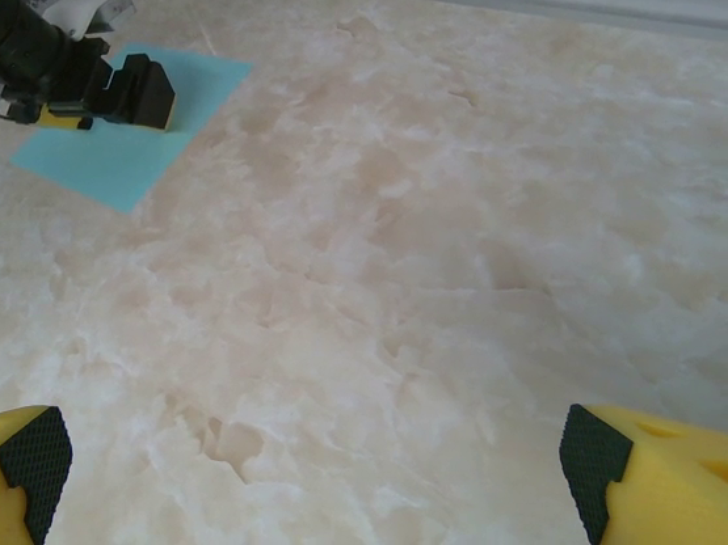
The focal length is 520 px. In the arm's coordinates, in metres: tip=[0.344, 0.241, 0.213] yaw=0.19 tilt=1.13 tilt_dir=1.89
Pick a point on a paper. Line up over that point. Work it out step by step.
Paper: at (113, 161)
Where the gripper would land: below the picture
Offset right in the picture ~ -0.246 m
Offset up in the picture ~ 0.325 m
Picture right, in the arm's axes = (cos(yaw), sin(yaw)) = (cos(0.19), sin(0.19)) = (0.982, 0.189)
Picture up, in the arm's axes = (-sin(yaw), cos(yaw)) = (-0.189, 0.982)
Move = offset right * picture right + offset up * picture up = -0.246 * (0.982, 0.189) + 0.325 * (-0.189, 0.982) = (-0.303, 0.273) m
New position = tip + move = (0.344, 0.241) + (-0.303, 0.273) = (0.041, 0.514) m
Distance to move = sqrt((-0.303)**2 + 0.273**2) = 0.408 m
Lined up already (within 0.02 m)? 0.408 >= 0.02, so no
